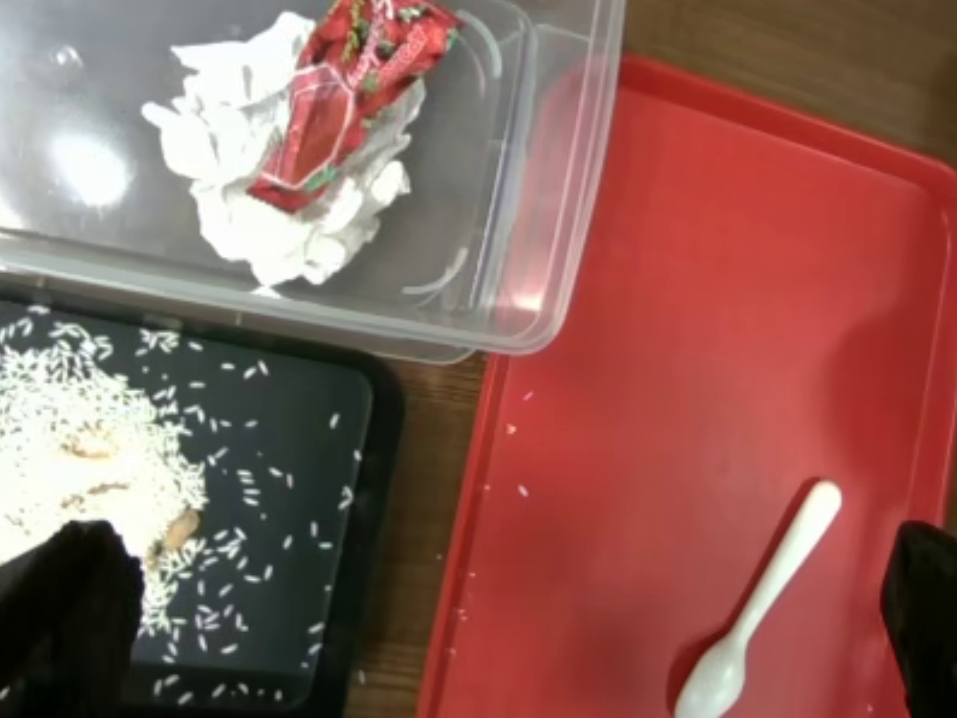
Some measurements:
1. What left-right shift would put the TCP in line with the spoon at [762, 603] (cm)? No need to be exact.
right by 14
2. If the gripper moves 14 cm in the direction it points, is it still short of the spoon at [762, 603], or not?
Yes.
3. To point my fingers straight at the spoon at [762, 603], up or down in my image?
down
